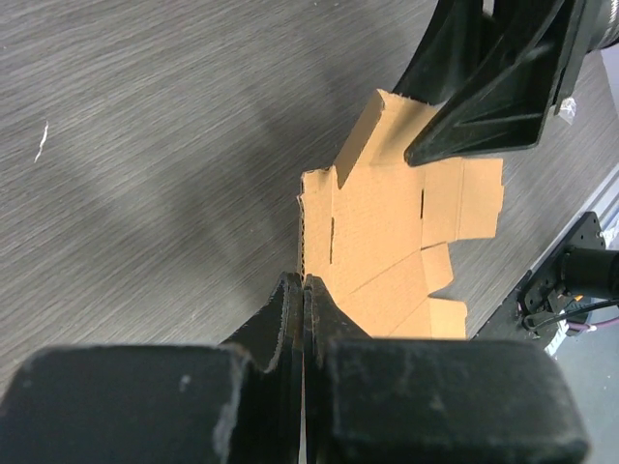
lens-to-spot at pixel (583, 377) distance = 0.549 m
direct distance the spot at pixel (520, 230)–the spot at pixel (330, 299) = 0.440 m
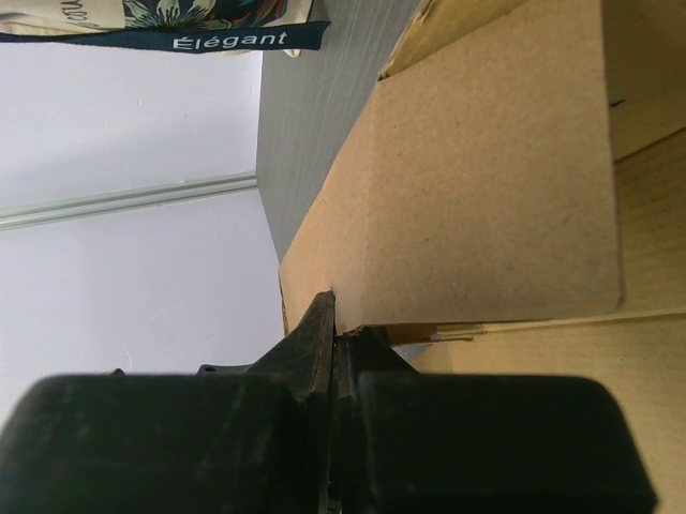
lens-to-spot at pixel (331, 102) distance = 0.353 m
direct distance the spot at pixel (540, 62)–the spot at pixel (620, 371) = 0.115 m
